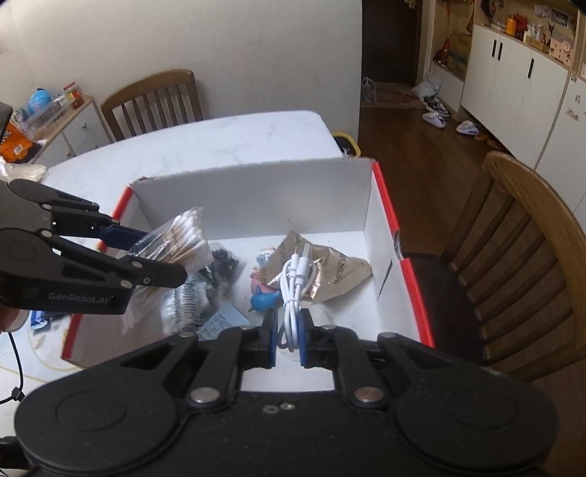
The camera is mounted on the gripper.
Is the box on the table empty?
No, it has items in it.

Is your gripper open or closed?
Closed on a white cable.

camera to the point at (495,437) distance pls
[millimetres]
33 mm

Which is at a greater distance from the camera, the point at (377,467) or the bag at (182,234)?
The bag at (182,234)

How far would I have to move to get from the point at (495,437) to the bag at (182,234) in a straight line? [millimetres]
209 mm

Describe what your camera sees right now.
My gripper is holding a bundled white cable above an open white box with red edges that contains several packaged items, while another robot arm holds a clear plastic package at the left, on a table in a room with wooden chairs.

